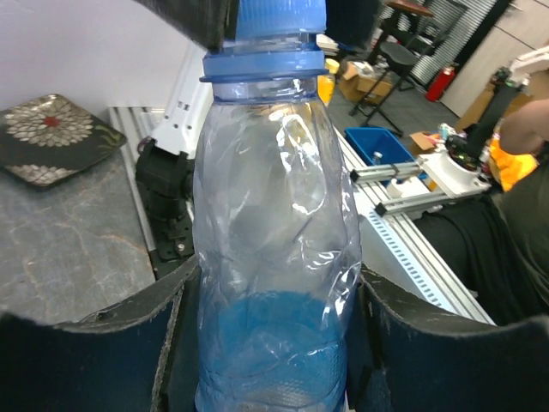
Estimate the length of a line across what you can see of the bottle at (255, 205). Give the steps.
Real size ≈ 4.6 cm
Endpoints: (194, 205), (355, 205)
Size in the image = 355 − 194 = 161 px
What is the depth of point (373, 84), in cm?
294.7
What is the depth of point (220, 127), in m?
0.088
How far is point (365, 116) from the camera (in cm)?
286.6
